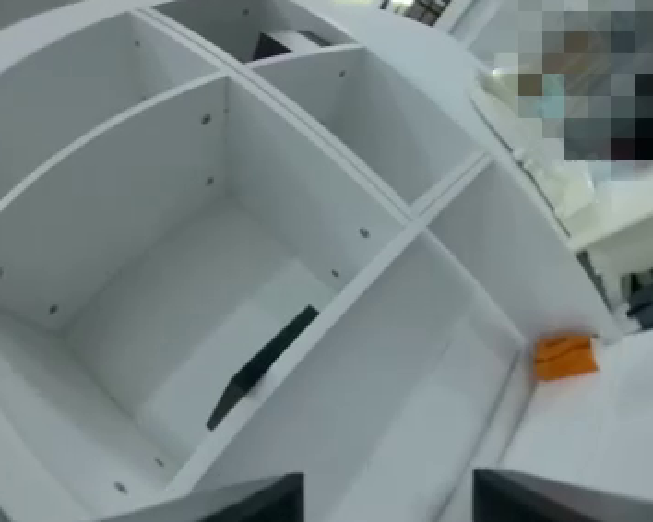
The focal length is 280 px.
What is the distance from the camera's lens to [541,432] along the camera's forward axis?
16.60 inches

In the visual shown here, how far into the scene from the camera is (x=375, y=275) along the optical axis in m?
0.296

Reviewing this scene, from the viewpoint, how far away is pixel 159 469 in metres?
0.269

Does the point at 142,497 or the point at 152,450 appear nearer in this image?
the point at 142,497

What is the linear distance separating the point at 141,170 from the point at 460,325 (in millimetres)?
694

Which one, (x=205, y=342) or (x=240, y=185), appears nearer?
(x=205, y=342)

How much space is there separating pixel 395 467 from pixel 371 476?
0.054 m

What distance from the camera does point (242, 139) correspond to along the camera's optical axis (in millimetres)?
453

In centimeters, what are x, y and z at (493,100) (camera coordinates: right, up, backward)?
(88.0, 96.6, -138.5)

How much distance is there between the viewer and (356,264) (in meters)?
0.452

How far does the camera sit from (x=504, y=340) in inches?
25.05

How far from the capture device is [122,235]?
42.5cm

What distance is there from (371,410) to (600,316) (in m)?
0.576

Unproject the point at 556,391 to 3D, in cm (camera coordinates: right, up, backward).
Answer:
(55.2, -28.7, -47.7)

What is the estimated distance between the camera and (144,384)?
38.6cm

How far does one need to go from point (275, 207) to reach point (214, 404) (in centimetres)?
35.0

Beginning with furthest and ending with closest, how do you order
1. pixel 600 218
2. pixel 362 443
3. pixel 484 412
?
pixel 600 218, pixel 484 412, pixel 362 443

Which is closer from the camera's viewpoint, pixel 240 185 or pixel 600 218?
pixel 240 185

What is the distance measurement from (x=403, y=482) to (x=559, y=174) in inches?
62.73

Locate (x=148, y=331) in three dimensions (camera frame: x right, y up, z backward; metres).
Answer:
(-0.300, -0.100, -0.428)

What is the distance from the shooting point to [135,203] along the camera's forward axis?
0.412 metres

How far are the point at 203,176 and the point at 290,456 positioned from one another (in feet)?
1.684

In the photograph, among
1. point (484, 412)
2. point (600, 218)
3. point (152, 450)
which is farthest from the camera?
point (600, 218)
